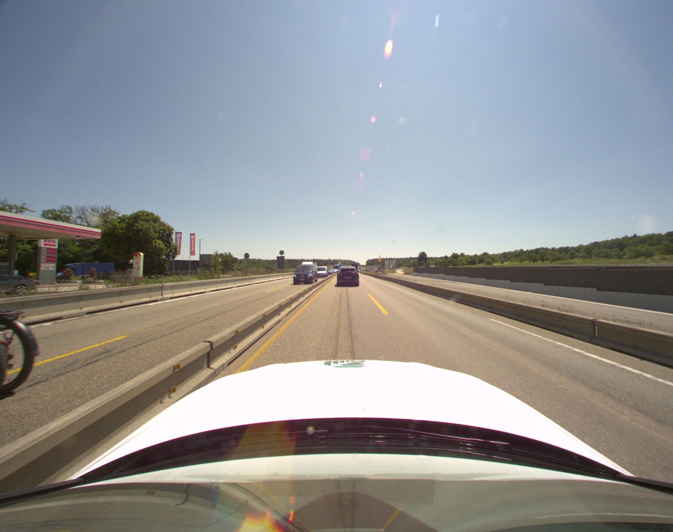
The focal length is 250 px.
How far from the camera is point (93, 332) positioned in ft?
9.08

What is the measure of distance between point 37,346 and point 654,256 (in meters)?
120

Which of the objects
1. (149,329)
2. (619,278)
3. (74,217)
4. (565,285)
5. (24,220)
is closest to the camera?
(149,329)

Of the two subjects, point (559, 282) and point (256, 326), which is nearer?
point (256, 326)

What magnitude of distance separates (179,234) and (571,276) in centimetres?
6741

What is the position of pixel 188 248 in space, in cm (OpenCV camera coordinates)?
(-2809, -294, 4639)

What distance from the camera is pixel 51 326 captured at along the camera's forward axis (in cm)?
276

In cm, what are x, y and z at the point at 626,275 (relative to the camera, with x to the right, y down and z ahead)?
(3806, 146, 3354)

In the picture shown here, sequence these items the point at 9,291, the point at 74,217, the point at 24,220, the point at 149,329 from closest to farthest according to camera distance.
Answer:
the point at 9,291 → the point at 149,329 → the point at 24,220 → the point at 74,217

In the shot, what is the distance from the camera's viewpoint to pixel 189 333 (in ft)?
19.8

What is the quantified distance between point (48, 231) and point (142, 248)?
21.8m

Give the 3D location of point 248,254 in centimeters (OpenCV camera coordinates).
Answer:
(-955, -97, 2585)

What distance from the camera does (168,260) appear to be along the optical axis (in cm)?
4152

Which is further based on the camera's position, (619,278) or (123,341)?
(619,278)

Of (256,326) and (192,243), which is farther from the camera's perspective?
(192,243)

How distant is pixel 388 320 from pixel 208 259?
5180 centimetres

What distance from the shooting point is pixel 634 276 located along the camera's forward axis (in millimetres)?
32588

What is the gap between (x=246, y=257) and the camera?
25.7 metres

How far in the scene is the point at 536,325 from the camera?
693cm

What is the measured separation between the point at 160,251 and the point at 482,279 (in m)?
74.0

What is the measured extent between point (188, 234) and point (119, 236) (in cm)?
1046

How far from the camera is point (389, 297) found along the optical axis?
12689mm

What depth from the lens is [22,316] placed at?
257cm
